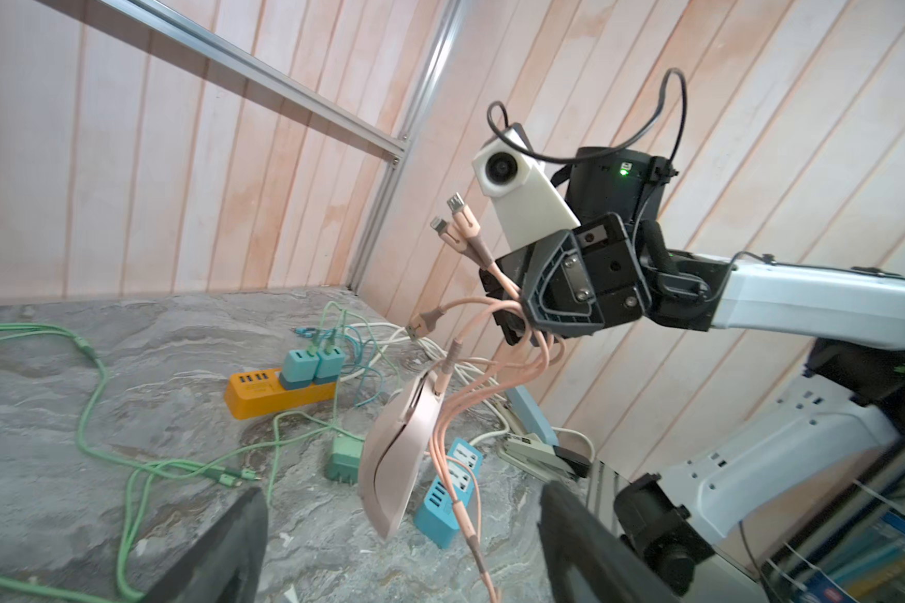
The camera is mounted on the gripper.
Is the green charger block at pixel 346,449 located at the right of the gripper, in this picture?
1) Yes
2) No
2) No
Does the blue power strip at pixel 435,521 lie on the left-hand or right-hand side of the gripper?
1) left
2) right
2) right
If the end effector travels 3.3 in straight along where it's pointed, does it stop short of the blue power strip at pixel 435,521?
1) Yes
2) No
1) Yes
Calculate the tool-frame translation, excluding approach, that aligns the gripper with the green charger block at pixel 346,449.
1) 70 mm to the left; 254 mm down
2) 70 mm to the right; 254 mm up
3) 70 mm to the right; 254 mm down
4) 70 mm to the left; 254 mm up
1) 70 mm to the left; 254 mm down
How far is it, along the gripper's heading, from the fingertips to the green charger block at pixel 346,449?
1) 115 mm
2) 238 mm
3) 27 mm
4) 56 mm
2) 238 mm
